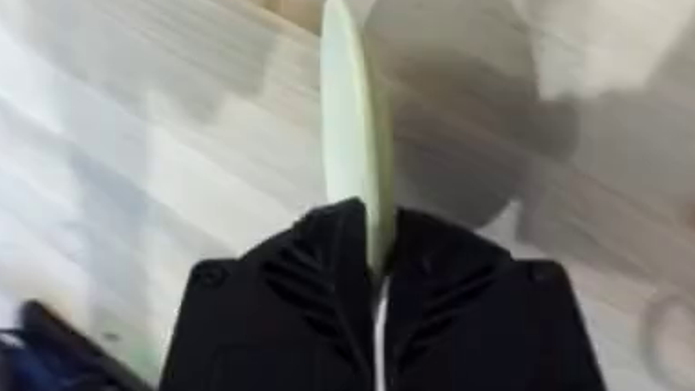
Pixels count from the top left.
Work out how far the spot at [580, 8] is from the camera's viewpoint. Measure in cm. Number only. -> 22.7
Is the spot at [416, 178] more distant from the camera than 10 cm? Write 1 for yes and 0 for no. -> 1
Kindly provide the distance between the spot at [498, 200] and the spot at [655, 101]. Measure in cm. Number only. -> 7.3
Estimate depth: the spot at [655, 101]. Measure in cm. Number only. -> 22.7
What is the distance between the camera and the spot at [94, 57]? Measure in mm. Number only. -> 371
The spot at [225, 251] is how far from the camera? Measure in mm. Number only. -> 375
